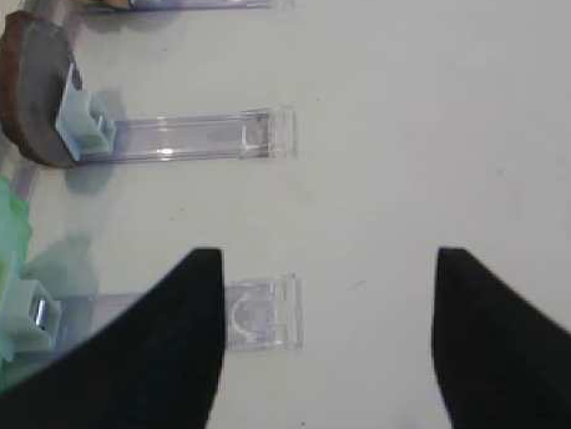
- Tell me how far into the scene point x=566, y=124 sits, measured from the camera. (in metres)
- Close to 0.391 metres.
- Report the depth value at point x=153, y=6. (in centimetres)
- About 47.9 centimetres.
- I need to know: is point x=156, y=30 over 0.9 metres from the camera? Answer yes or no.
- no
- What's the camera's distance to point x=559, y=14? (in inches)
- I'd say 17.6 inches.
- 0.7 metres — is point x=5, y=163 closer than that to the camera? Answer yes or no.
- yes
